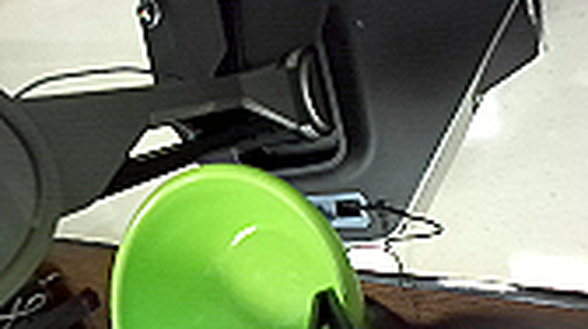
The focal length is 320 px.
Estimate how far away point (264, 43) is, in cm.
55.2
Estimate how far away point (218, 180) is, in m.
0.162
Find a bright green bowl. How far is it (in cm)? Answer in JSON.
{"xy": [232, 253], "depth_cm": 19.0}
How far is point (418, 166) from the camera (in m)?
0.410
